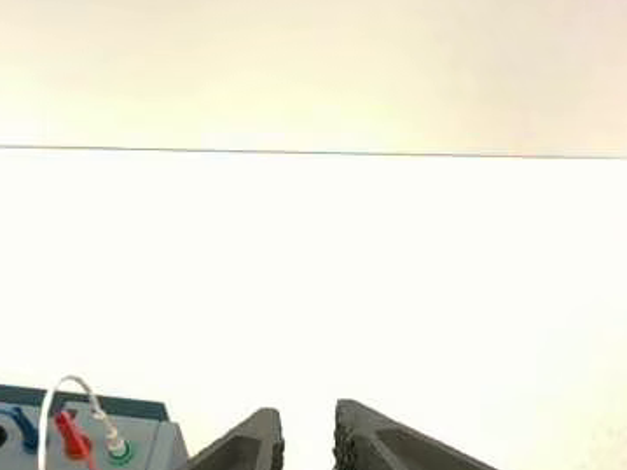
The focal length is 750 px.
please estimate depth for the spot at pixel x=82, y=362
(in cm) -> Around 49.7 centimetres.
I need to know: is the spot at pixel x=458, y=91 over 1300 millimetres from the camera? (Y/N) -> N
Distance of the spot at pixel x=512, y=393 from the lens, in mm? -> Estimated at 476 millimetres.
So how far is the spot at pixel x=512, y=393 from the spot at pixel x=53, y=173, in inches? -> Estimated: 16.3 inches.
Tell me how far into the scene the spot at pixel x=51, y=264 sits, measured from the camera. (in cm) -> Its depth is about 56.0 centimetres.
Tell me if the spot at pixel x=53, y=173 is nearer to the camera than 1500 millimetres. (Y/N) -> Y
